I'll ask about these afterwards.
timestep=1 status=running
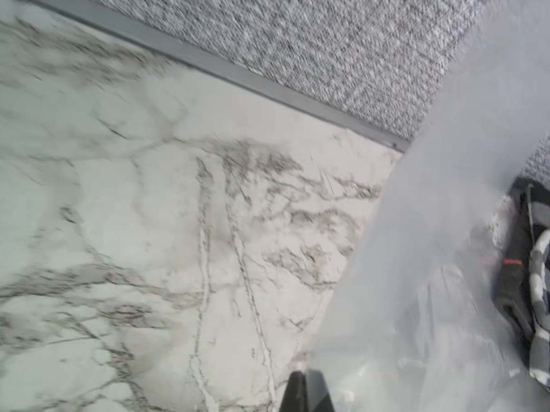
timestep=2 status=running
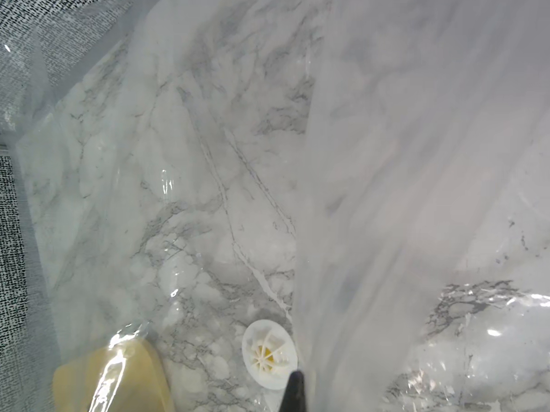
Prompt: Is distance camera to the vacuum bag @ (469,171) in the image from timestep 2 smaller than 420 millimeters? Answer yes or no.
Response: Yes.

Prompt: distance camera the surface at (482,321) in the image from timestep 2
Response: 171 millimeters.

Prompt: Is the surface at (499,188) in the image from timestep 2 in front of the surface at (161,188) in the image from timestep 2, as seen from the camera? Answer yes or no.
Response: Yes.

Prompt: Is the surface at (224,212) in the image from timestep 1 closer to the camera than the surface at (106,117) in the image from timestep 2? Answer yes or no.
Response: Yes.

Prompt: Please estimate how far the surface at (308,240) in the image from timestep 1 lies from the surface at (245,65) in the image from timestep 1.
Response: 187 millimeters.

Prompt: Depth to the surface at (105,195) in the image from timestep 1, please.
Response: 231 millimeters.

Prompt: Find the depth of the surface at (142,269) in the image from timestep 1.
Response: 229 millimeters.

